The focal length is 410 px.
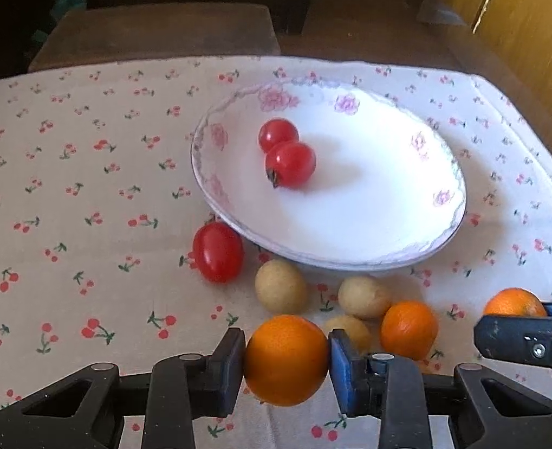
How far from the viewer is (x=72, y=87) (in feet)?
1.10

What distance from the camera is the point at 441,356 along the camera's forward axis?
214 millimetres

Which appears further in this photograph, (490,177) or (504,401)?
(490,177)

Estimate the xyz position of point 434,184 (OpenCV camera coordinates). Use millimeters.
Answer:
(114, -30, 276)

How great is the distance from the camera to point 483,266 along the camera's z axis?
25.8cm

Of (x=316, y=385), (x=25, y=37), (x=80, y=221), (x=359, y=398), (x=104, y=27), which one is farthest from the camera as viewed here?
(x=25, y=37)

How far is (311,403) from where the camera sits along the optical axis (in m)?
0.19

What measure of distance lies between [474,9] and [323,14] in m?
0.44

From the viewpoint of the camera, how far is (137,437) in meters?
0.17

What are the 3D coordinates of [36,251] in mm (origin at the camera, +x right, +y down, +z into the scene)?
(-149, 15, 221)

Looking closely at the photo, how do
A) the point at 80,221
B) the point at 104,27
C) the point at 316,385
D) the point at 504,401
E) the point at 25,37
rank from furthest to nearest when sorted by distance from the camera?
the point at 25,37 → the point at 104,27 → the point at 80,221 → the point at 316,385 → the point at 504,401

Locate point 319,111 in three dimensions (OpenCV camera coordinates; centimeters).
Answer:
(3.5, -9.2, 32.1)

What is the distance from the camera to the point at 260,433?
178 millimetres

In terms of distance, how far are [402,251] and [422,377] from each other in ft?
0.48

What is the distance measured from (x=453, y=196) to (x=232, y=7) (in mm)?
387

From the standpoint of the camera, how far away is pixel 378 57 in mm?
961

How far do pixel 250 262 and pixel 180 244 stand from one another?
4.4 centimetres

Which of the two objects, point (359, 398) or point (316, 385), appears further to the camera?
point (316, 385)

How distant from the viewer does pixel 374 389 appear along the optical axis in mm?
97

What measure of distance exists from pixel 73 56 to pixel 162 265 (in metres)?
0.29

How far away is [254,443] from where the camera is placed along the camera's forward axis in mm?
174

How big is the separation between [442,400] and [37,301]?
0.21m
